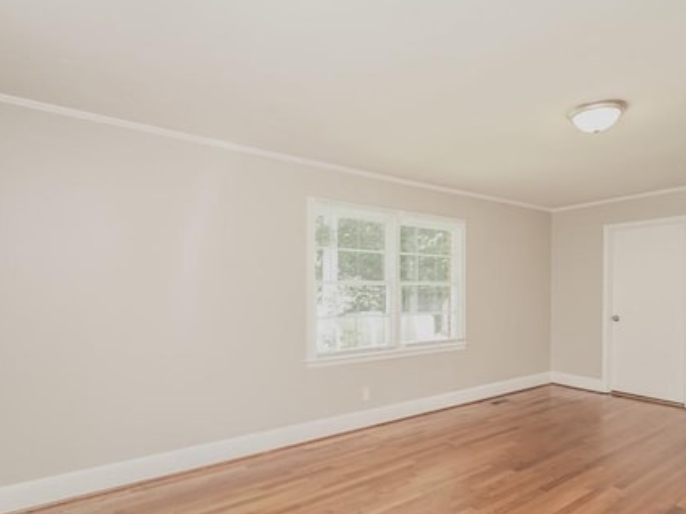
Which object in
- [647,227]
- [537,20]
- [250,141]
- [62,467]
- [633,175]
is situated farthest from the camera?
[647,227]

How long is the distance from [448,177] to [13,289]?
377 cm

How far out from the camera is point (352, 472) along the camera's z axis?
10.8 ft

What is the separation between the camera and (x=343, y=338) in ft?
14.3

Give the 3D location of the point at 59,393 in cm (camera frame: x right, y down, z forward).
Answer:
(-182, 89, 304)

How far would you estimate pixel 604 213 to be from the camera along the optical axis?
18.8ft

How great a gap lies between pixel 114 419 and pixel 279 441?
51.4 inches

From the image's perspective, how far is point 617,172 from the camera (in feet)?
14.4

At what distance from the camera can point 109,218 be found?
3.28 meters

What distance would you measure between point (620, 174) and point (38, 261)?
5.08 meters

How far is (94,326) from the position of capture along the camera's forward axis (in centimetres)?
318

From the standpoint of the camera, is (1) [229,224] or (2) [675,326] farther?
(2) [675,326]

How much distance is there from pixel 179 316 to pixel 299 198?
4.74ft

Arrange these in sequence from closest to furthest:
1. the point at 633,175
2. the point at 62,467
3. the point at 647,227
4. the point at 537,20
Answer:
the point at 537,20
the point at 62,467
the point at 633,175
the point at 647,227

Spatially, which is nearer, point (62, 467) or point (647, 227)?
point (62, 467)

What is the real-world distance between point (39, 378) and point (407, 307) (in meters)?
3.25

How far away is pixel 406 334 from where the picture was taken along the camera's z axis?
4822mm

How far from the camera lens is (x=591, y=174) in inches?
176

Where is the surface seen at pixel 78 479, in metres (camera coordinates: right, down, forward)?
(-1.73, 1.48, 3.06)

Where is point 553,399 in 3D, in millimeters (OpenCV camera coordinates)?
(2628, 1772, 5279)

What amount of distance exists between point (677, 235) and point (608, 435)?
266 centimetres

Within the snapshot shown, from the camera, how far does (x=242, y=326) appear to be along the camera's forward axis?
375 centimetres

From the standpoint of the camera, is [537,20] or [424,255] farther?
[424,255]
